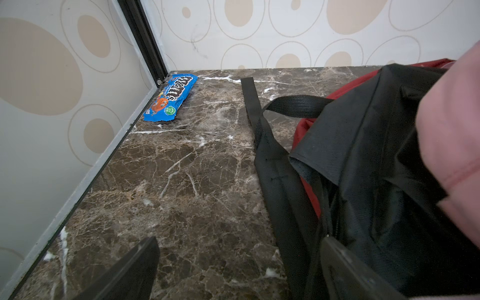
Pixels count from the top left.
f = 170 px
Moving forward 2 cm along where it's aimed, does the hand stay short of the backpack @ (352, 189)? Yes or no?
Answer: yes
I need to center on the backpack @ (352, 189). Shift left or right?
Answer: right
